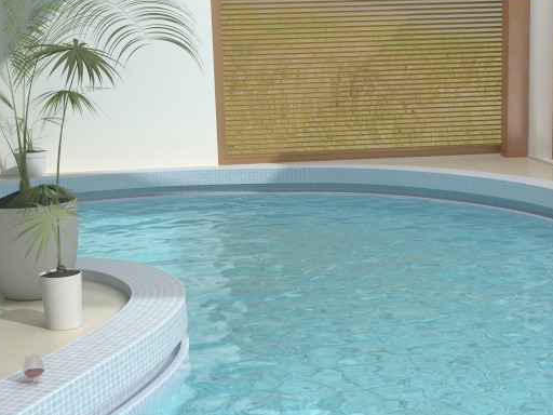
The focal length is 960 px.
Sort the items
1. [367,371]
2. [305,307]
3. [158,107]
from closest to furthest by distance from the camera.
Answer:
[367,371]
[305,307]
[158,107]

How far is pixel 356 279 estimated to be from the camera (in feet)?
25.4

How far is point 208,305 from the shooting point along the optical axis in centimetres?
712

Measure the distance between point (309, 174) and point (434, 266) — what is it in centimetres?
446

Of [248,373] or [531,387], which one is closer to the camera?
[531,387]

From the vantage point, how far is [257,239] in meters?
9.52

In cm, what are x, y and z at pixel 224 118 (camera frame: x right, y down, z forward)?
(-73, -124, 1338)

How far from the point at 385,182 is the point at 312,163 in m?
1.67

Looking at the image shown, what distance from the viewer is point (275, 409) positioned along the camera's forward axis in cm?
501

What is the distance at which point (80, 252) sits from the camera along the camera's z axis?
921 cm

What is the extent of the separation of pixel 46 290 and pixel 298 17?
8.63m

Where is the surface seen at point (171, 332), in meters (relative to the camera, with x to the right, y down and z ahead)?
(-0.62, 0.73, 5.63)

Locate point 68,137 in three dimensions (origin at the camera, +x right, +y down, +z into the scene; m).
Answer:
(-2.82, -0.94, 13.09)

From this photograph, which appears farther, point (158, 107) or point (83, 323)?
point (158, 107)

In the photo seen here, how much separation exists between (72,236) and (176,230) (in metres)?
3.68

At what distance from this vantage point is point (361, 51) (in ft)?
44.8

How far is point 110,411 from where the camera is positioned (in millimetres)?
5082

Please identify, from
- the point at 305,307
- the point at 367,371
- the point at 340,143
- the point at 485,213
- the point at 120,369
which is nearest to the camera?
the point at 120,369

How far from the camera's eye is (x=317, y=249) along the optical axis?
8960mm

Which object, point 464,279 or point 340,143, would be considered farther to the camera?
point 340,143

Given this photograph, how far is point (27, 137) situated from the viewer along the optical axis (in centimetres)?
1305

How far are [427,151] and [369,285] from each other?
21.2ft

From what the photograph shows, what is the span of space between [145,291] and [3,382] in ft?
5.67
